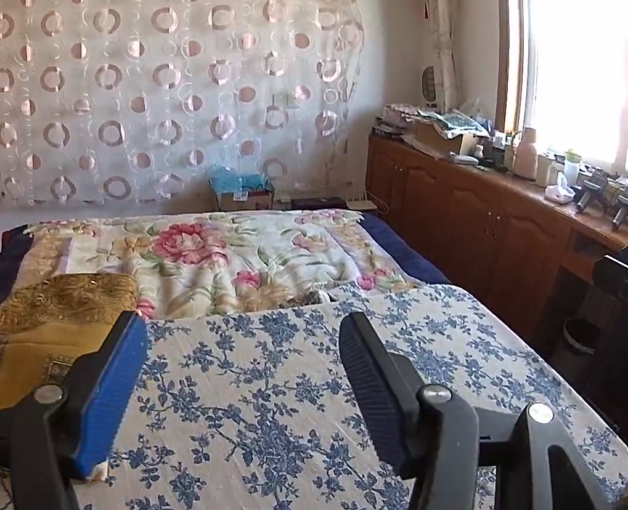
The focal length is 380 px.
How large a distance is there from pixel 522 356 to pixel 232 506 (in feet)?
1.421

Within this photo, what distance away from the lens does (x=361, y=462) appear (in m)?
0.325

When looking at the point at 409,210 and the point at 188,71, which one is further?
the point at 409,210

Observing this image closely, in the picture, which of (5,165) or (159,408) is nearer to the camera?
(159,408)

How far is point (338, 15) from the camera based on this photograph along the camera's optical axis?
1.882 m

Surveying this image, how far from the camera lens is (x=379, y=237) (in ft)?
4.737

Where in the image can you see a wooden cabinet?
(464, 207)

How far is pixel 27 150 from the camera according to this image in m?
1.541

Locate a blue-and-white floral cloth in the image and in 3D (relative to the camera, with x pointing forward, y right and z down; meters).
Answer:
[279,429], at (0.346, -0.028, 0.173)

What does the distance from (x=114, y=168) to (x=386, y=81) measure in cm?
173.5

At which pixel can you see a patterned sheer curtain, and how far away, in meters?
(162, 77), 1.697 meters

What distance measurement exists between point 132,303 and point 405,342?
0.366m

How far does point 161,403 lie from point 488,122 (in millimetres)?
2042

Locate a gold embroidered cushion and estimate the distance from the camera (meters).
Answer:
(63, 311), 0.379 meters

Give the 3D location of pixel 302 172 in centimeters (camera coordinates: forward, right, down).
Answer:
(222.0, -6.5, -48.8)

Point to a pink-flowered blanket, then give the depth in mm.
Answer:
(224,262), 1144 mm

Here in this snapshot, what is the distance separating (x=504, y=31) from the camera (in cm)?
157.3

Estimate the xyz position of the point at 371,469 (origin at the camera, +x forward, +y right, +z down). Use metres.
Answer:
(0.320, 0.063, 0.206)

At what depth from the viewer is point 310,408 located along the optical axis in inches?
14.73

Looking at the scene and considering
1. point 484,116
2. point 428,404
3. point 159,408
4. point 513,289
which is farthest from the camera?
point 484,116

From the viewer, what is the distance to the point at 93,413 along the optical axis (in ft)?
0.219

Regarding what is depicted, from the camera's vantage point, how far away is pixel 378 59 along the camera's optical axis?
212.1cm
